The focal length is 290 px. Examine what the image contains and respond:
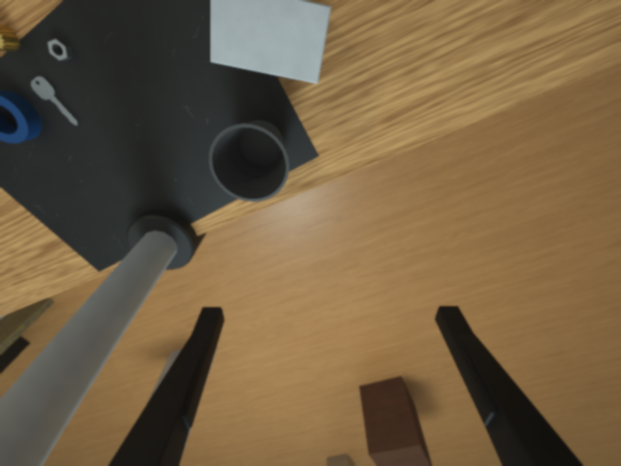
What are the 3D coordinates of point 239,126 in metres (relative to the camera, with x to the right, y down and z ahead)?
(-0.064, -0.096, 0.265)

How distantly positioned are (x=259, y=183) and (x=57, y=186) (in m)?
0.28

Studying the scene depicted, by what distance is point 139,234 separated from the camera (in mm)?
394

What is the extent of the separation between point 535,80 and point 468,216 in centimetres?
112.5

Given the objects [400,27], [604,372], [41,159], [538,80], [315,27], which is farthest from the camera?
[604,372]

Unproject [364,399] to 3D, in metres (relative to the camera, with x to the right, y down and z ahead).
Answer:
(0.354, 1.094, 1.933)

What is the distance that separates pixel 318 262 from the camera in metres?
1.47

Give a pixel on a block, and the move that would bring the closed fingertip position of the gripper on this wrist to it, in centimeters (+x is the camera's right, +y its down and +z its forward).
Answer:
[270,36], offset (-4.0, -19.0, 11.3)

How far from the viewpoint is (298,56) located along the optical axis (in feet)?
0.79

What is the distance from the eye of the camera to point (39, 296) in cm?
48.3

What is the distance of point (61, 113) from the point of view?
33.3 centimetres

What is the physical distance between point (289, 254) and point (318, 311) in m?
0.41

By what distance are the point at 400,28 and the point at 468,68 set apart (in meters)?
0.08

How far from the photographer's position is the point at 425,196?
1.28 meters

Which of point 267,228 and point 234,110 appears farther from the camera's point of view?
point 267,228

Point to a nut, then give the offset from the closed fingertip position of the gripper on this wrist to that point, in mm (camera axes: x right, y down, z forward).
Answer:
(55, 50), offset (-266, -217, 176)

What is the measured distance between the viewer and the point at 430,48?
298mm

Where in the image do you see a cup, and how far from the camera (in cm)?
(249,160), 35.6 cm

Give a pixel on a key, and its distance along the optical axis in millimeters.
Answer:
[50, 93], 319 millimeters

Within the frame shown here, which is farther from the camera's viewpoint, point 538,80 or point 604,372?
point 604,372

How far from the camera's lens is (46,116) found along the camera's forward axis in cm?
33.4
